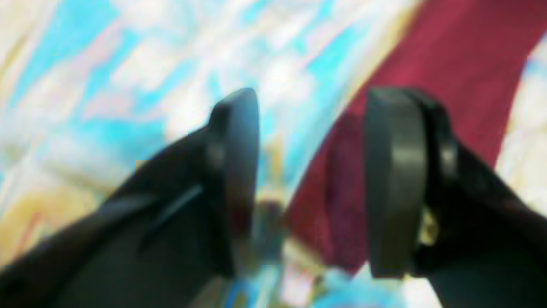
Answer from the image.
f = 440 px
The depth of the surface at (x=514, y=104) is 14.8 cm.
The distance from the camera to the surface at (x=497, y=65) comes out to 15.0 cm.
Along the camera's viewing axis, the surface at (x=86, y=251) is 6.8 cm out.
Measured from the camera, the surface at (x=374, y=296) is 13.8 cm away.
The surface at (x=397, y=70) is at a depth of 14.7 cm.
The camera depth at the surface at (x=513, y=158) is 14.7 cm.
